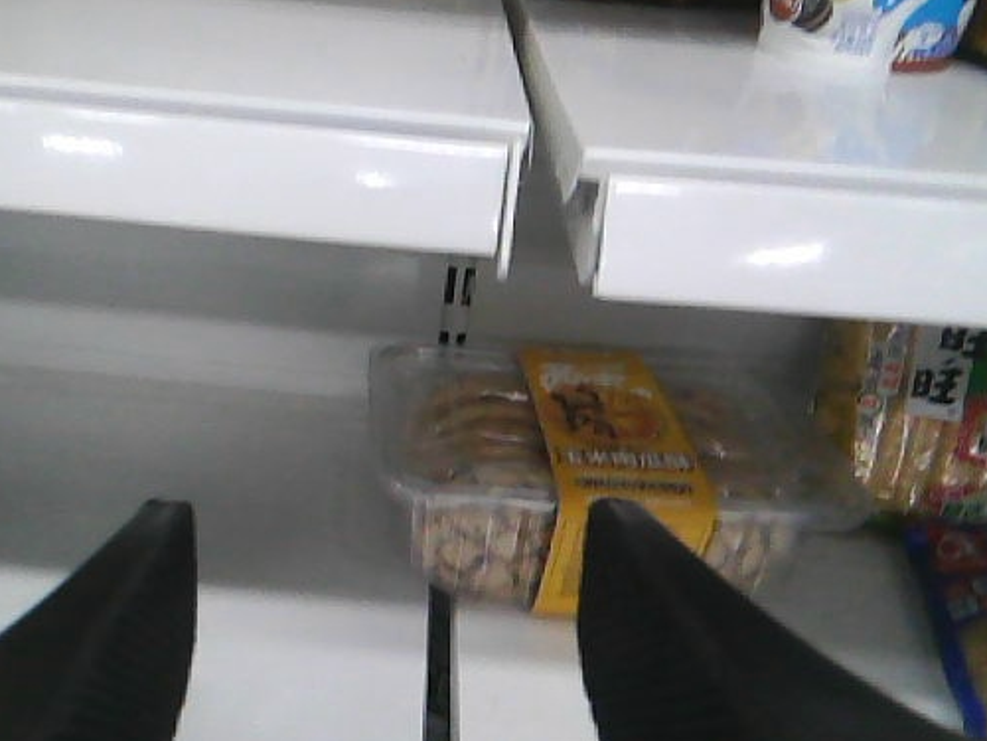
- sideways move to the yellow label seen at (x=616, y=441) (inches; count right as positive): 5
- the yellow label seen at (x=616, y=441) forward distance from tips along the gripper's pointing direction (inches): 13
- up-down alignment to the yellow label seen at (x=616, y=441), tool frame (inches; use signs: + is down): 6
